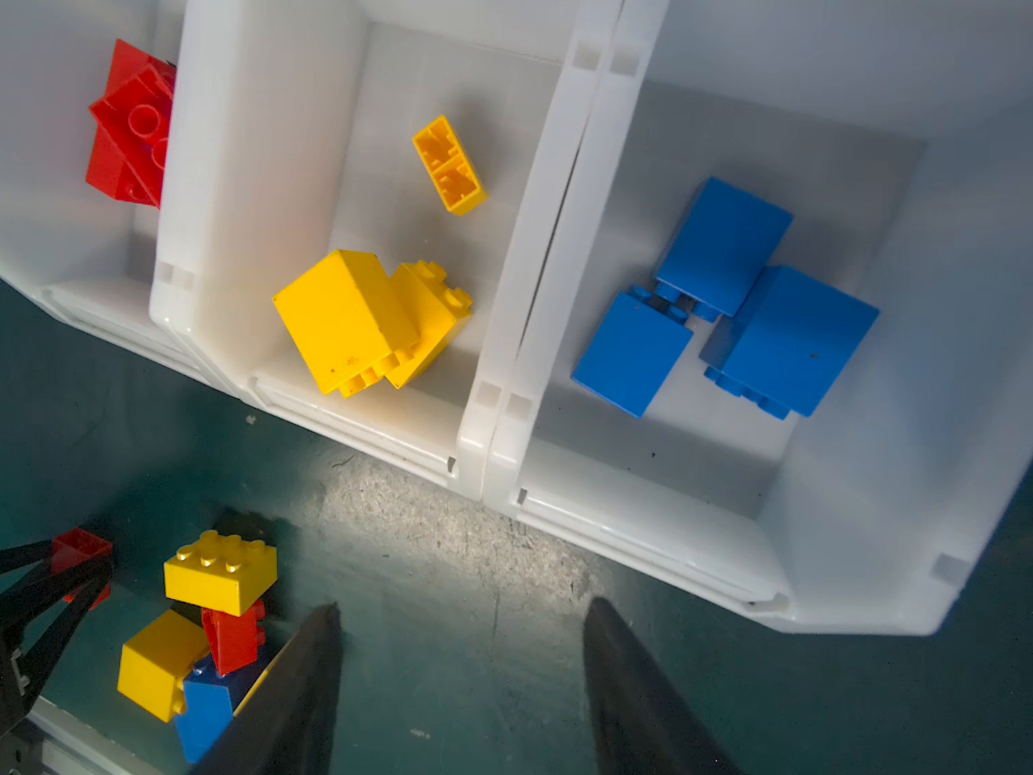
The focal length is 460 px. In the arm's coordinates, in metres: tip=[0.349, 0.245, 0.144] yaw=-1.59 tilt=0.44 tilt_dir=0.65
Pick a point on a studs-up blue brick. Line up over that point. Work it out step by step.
Studs-up blue brick: pixel (730, 234)
Spot straight below the gripper: (502, 494)
Offset right in the picture ≈ 0.076 m
Offset up in the picture ≈ 0.084 m
Picture right, in the arm's axes = (cos(yaw), sin(yaw)) = (cos(-1.59), sin(-1.59)) = (-0.019, -1.000)
Picture up, in the arm's axes = (-sin(yaw), cos(yaw)) = (1.000, -0.019)
Move = offset right * picture right + offset up * picture up = 0.076 * (-0.019, -1.000) + 0.084 * (1.000, -0.019) = (0.083, -0.078) m
Goal = tip + move = (0.349, 0.245) + (0.083, -0.078) = (0.432, 0.167) m
Distance to move = sqrt(0.083^2 + (-0.078)^2) = 0.114 m
Lined up before the move (within 0.02 m)? 0.114 >= 0.02, so no
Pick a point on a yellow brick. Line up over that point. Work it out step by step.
Yellow brick: pixel (223, 569)
Spot straight below the gripper: (502, 494)
Offset right in the picture ≈ -0.154 m
Offset up in the picture ≈ -0.068 m
Picture right, in the arm's axes = (cos(yaw), sin(yaw)) = (cos(-1.59), sin(-1.59)) = (-0.019, -1.000)
Picture up, in the arm's axes = (-sin(yaw), cos(yaw)) = (1.000, -0.019)
Move = offset right * picture right + offset up * picture up = -0.154 * (-0.019, -1.000) + (-0.068) * (1.000, -0.019) = (-0.065, 0.155) m
Goal = tip + move = (0.349, 0.245) + (-0.065, 0.155) = (0.284, 0.400) m
Distance to move = sqrt((-0.065)^2 + 0.155^2) = 0.168 m
Lined up before the move (within 0.02 m)? 0.168 >= 0.02, so no
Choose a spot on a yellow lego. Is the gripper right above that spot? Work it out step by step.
Yellow lego: pixel (158, 658)
Spot straight below the gripper: (502, 494)
Offset right in the picture ≈ -0.205 m
Offset up in the picture ≈ -0.128 m
Picture right, in the arm's axes = (cos(yaw), sin(yaw)) = (cos(-1.59), sin(-1.59)) = (-0.019, -1.000)
Picture up, in the arm's axes = (-sin(yaw), cos(yaw)) = (1.000, -0.019)
Move = offset right * picture right + offset up * picture up = -0.205 * (-0.019, -1.000) + (-0.128) * (1.000, -0.019) = (-0.124, 0.207) m
Goal = tip + move = (0.349, 0.245) + (-0.124, 0.207) = (0.225, 0.452) m
Distance to move = sqrt((-0.124)^2 + 0.207^2) = 0.241 m
Lined up (within 0.02 m)? 0.241 >= 0.02, so no
